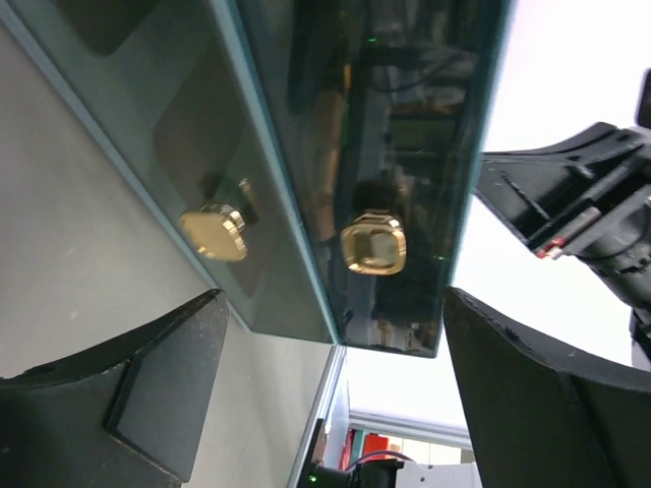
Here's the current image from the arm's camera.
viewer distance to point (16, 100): 13.7 cm
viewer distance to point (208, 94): 14.1 cm
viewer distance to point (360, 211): 18.4 cm
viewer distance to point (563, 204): 28.0 cm
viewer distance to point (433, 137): 14.1 cm
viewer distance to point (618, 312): 68.8 cm
